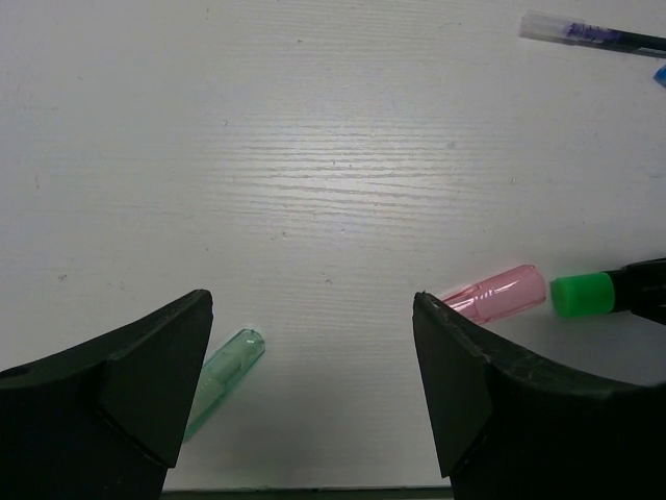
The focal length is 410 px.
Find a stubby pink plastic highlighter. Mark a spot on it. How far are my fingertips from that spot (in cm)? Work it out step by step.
Where the fingertips would meet: at (310, 300), depth ~ 14.9 cm
Stubby pink plastic highlighter: at (514, 291), depth ~ 26.3 cm
Ahead = object depth - fingertip depth = 26.3 - 14.9 = 11.4 cm
Right of the fingertips ~ 12.8 cm
Down from the fingertips ~ 0.7 cm
Straight-line distance = sqrt(ahead**2 + right**2 + down**2) = sqrt(11.4**2 + 12.8**2 + 0.7**2) = 17.2 cm
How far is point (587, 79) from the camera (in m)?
0.282
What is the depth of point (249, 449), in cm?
26.1
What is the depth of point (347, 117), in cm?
27.2
